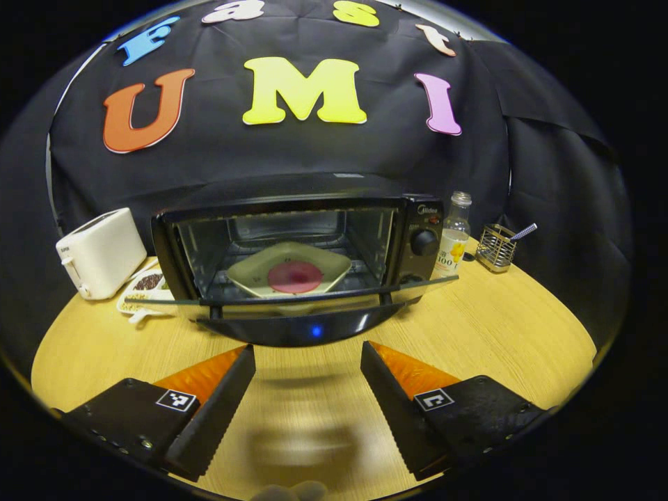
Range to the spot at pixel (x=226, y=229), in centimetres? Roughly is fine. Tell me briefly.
38 cm.
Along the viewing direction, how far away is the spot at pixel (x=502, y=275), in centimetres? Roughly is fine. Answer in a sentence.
The depth is 40 cm.
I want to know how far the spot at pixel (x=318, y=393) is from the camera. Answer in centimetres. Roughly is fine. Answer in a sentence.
Its depth is about 19 cm.
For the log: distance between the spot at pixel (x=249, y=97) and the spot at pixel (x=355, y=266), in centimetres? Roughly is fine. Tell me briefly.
roughly 54 cm
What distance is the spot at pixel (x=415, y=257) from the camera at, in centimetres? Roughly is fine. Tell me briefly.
Close to 26 cm.
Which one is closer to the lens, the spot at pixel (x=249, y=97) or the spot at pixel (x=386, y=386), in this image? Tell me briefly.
Going with the spot at pixel (x=386, y=386).
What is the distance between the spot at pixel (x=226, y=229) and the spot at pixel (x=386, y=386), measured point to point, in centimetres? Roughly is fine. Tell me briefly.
Roughly 38 cm.
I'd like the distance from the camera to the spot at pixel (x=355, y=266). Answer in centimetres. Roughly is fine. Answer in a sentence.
The spot at pixel (x=355, y=266) sits about 34 cm away.
